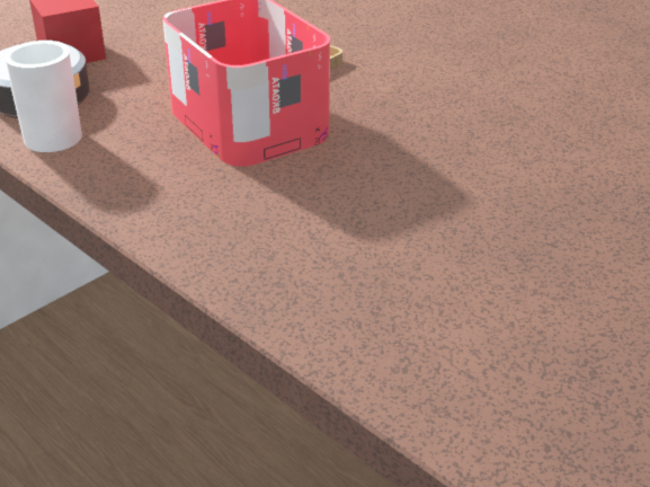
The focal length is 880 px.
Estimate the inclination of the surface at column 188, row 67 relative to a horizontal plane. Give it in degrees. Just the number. 90
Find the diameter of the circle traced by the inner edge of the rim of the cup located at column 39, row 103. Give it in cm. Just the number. 4
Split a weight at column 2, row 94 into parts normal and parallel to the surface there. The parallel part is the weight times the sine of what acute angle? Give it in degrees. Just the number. 90
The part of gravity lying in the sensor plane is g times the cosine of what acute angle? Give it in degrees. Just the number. 36
